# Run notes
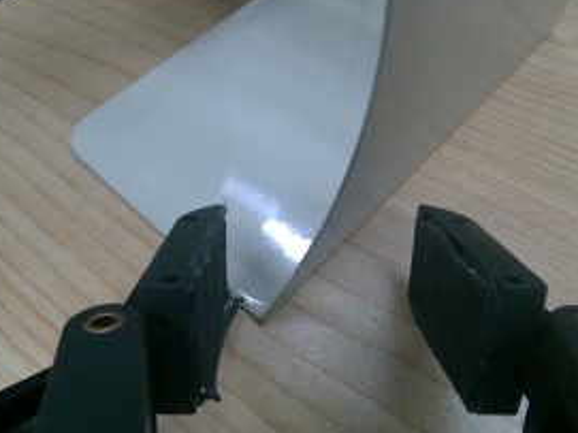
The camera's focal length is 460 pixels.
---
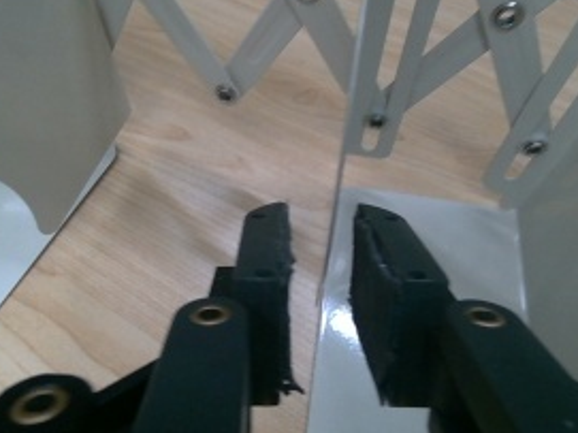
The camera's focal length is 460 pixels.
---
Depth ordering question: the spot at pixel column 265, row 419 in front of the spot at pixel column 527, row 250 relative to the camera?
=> yes
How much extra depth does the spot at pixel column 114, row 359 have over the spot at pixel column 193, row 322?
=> ~0.11 metres
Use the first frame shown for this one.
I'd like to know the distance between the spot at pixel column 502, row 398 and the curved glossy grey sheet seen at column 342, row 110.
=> ~0.09 metres
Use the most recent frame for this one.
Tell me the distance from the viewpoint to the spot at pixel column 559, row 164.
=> ~0.19 metres
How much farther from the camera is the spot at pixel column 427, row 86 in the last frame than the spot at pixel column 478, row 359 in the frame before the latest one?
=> 0.10 metres
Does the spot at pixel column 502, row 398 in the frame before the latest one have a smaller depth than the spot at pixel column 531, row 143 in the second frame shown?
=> yes
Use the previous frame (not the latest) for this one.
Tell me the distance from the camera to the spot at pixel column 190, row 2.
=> ~0.17 metres
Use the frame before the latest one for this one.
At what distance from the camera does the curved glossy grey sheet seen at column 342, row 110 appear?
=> ~0.14 metres
